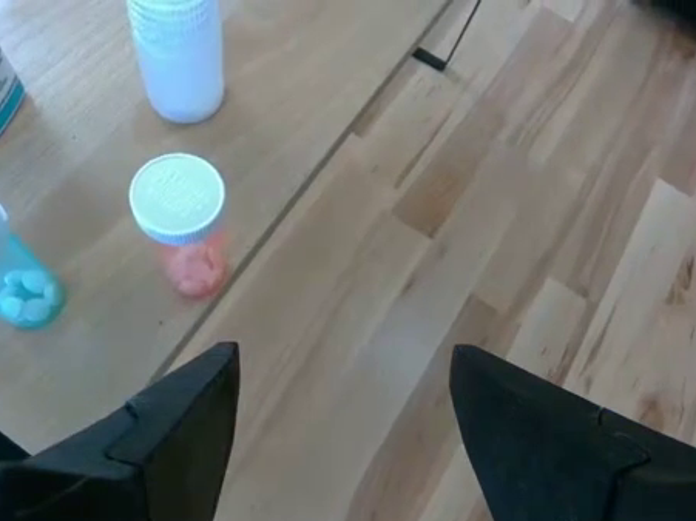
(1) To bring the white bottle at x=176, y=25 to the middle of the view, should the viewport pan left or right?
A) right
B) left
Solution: B
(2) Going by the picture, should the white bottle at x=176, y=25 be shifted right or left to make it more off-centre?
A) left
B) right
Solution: A
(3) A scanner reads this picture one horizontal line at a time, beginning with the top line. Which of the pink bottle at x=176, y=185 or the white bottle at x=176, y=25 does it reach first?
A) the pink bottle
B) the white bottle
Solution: B
